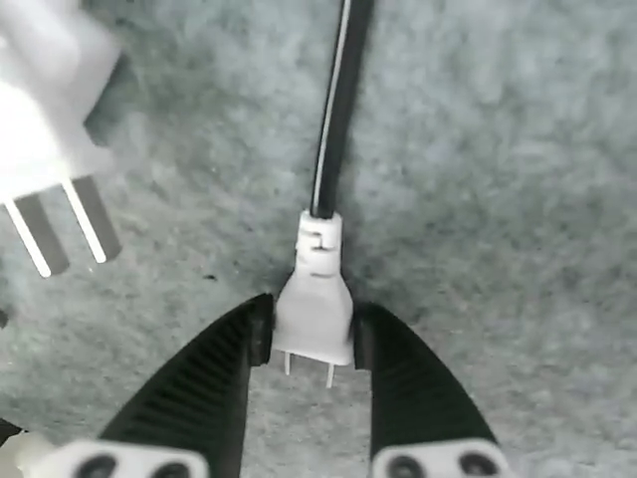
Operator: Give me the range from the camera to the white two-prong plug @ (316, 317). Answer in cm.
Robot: 10.7 centimetres, roughly.
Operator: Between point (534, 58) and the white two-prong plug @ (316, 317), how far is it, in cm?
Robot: Looks like 7.0 centimetres.
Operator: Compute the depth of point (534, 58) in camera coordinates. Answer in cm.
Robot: It's about 7.9 centimetres away.
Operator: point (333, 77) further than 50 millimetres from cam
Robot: Yes
